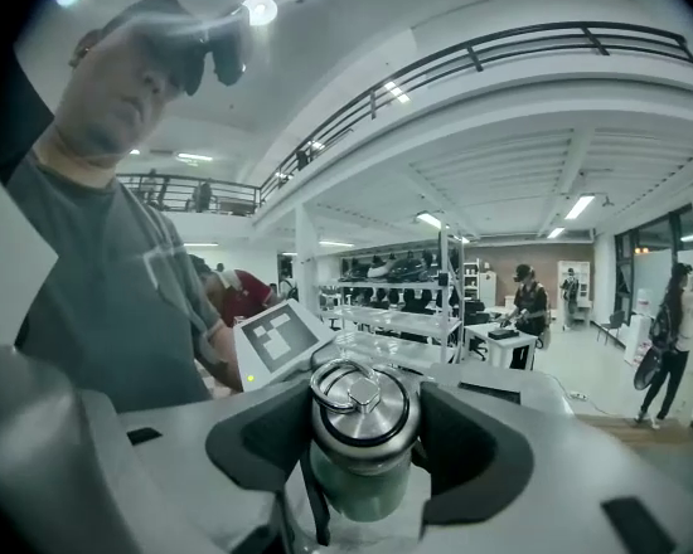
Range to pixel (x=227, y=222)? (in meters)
Somewhere near 4.712 m.

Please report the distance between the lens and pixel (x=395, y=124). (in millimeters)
I'd say 1505 mm.

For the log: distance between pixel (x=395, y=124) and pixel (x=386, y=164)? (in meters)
My estimate is 0.409 m.

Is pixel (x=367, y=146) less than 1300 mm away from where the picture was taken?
no

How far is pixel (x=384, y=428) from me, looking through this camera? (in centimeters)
About 6.0 cm.

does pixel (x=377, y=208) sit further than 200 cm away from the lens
yes

